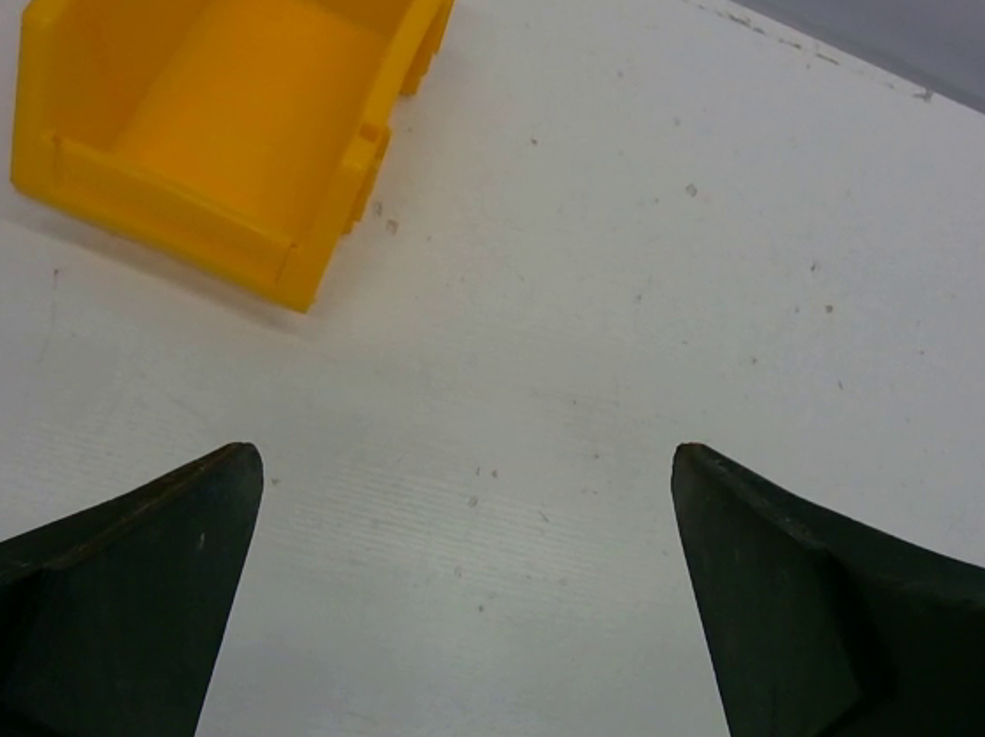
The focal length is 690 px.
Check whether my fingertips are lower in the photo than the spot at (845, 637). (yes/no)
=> no
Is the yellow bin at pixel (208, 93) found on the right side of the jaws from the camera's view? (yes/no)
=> no
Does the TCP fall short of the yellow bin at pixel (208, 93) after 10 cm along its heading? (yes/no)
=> yes
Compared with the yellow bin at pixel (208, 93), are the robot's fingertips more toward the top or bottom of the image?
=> bottom
